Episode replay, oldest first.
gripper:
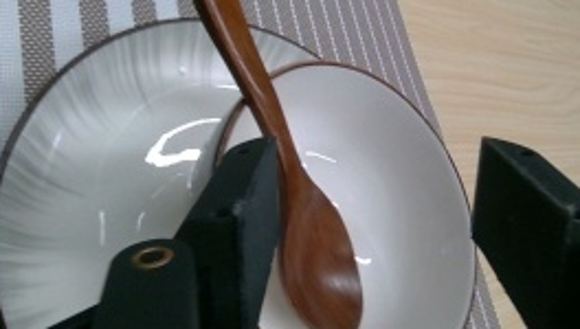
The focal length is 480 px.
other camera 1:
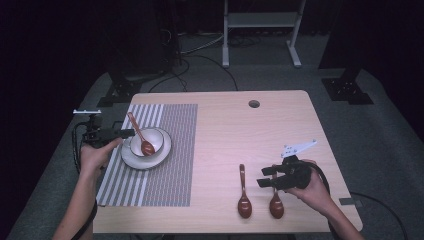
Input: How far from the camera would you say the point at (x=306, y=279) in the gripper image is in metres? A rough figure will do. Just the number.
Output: 0.17
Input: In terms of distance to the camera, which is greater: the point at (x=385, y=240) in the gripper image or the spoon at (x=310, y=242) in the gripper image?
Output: point at (x=385, y=240) in the gripper image
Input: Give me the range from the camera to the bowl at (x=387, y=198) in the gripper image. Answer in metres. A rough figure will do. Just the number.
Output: 0.21
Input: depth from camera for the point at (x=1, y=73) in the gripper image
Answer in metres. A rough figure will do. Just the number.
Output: 0.19
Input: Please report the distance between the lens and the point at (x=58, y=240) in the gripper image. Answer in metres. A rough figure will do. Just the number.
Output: 0.17
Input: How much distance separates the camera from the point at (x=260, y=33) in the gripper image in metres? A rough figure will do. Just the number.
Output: 0.22
